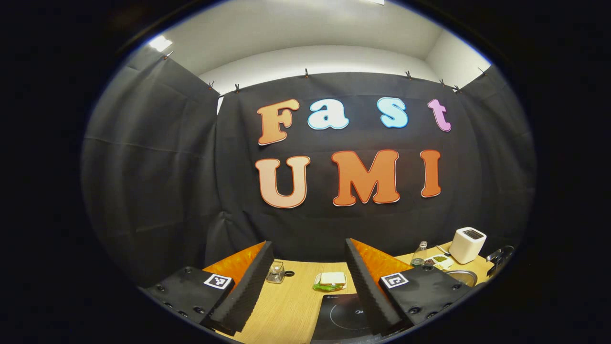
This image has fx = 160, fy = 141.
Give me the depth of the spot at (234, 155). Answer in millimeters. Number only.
840

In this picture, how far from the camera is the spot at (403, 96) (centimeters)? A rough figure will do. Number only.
66

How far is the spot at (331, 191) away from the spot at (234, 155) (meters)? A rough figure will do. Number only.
0.61

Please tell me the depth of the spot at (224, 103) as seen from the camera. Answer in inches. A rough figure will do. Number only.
36

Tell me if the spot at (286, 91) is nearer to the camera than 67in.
Yes

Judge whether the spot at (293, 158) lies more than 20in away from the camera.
Yes

